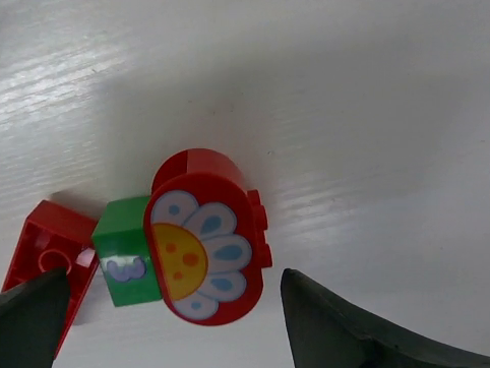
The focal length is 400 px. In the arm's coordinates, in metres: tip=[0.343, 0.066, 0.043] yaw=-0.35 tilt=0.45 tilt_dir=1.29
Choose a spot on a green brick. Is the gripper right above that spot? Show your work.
Green brick: pixel (117, 237)
Where the gripper would land: (173, 278)
Offset right in the picture ≈ -0.019 m
Offset up in the picture ≈ 0.017 m
Picture right, in the arm's axes = (cos(yaw), sin(yaw)) = (cos(-0.35), sin(-0.35)) = (0.939, -0.343)
Picture up, in the arm's axes = (-sin(yaw), cos(yaw)) = (0.343, 0.939)
Move = offset right × picture right + offset up × picture up = -0.019 × (0.939, -0.343) + 0.017 × (0.343, 0.939) = (-0.012, 0.022) m
Goal = tip + move = (0.343, 0.066) + (-0.012, 0.022) = (0.331, 0.088) m
Distance to move = √((-0.012)² + 0.022²) = 0.025 m
Lined up (within 0.02 m)? 0.025 ≥ 0.02, so no
